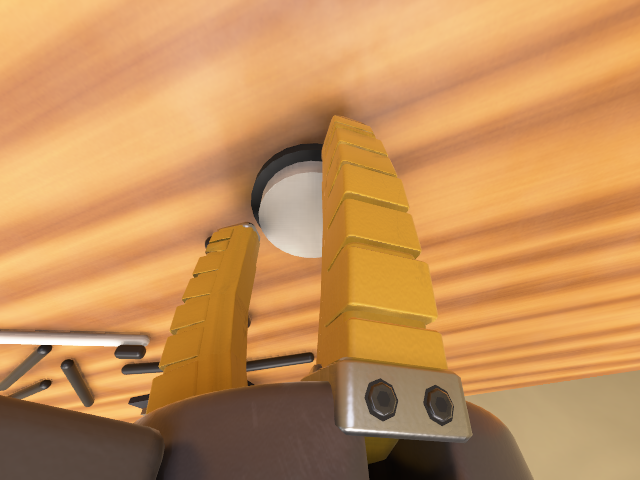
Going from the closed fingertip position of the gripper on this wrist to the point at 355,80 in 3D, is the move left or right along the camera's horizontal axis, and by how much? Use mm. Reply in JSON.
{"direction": "right", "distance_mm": 19}

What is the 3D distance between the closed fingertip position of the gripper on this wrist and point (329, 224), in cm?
7.1

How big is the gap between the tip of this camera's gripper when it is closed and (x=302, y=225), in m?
0.008

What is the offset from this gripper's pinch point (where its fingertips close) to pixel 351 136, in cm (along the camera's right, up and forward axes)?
(1.3, 2.4, -5.4)

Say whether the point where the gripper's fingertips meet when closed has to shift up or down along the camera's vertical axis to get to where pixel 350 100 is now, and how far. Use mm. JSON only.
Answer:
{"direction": "up", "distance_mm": 57}

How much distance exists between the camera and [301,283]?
21.9 cm

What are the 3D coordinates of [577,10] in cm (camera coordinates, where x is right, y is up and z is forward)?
(10.3, 9.2, 10.7)

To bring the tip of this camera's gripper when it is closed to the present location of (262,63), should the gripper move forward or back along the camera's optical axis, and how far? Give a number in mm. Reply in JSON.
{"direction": "back", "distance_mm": 25}

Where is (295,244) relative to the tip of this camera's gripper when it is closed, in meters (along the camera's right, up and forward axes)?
(-0.012, -0.012, 0.014)

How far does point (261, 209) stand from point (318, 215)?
31 mm

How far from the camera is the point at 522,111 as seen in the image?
133mm

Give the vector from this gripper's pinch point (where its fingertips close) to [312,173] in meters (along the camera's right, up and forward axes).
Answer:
(-0.001, 0.023, -0.011)

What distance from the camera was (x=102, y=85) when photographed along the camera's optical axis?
0.393 feet

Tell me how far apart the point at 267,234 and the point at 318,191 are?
0.138ft

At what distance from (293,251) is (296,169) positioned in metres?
0.052

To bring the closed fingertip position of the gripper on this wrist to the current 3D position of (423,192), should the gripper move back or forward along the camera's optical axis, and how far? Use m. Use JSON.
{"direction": "forward", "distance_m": 0.022}

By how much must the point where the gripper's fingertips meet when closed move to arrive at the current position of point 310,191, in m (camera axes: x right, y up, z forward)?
(-0.002, 0.015, -0.008)

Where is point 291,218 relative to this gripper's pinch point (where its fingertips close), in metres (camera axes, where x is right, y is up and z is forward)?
(-0.013, 0.002, 0.001)

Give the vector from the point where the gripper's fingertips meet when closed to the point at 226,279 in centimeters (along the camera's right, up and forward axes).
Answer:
(-3.7, -2.6, -2.8)

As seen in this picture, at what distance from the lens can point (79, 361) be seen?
30.0 cm
